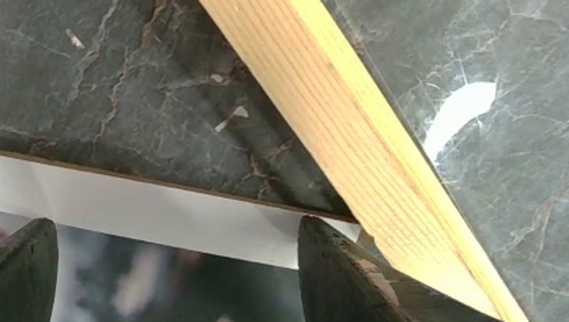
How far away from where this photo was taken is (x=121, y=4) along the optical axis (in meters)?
0.132

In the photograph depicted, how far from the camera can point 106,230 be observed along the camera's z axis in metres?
0.150

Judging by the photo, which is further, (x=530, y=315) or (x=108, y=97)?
(x=530, y=315)

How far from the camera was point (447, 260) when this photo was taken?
0.471 ft

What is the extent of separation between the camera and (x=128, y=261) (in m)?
0.154

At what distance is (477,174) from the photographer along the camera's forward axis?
0.159 m

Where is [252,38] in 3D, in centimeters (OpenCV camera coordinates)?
(-0.7, -2.5, 11.8)

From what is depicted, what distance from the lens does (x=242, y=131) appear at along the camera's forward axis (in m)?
0.148

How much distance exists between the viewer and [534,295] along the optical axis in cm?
17.6

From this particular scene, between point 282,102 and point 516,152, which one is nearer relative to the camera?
point 282,102

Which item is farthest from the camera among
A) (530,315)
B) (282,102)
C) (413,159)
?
(530,315)

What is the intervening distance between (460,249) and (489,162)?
0.076 feet

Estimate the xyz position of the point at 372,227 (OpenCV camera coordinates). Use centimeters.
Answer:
(1.9, 1.5, 13.9)

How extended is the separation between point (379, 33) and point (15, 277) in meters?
0.096

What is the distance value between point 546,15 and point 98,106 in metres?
0.106

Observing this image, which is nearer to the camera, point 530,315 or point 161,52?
point 161,52

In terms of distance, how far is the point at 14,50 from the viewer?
133 millimetres

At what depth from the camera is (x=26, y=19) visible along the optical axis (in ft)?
0.429

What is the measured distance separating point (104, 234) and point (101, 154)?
22mm

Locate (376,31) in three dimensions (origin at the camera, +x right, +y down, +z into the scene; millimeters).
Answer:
(20, -30, 141)

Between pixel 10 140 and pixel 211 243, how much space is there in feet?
0.193

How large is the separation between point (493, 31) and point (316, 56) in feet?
0.157

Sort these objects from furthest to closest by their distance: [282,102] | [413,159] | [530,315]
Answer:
[530,315] > [413,159] > [282,102]
